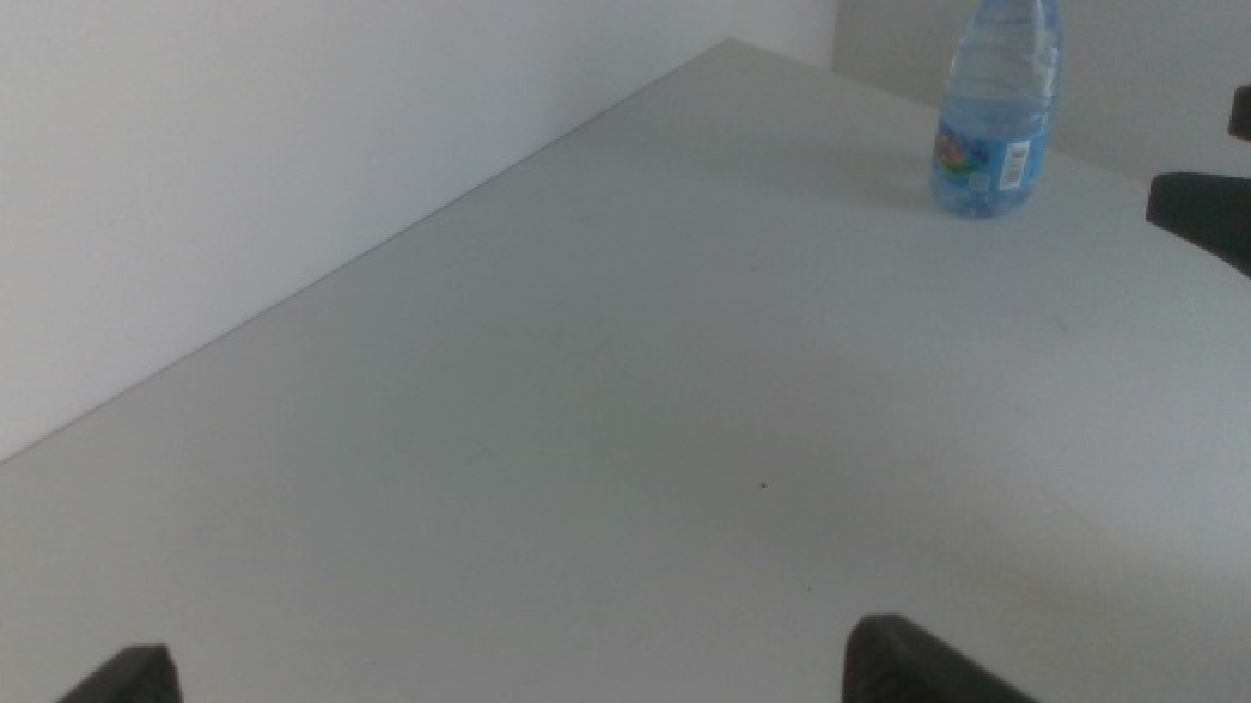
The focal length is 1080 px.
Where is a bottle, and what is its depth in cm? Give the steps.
Pixel: (1003, 75)
Opposite edges: (946, 97), (1052, 116)
Apparent size = √((1052 - 946)² + (116 - 97)²) = 108 px
Real size ≈ 6.2 cm
Depth = focal length · real size / apparent size = 1080 · 6.2 / 108 = 62.0 cm
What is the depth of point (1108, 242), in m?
0.667
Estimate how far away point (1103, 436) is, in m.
0.564
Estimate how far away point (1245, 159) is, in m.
0.789
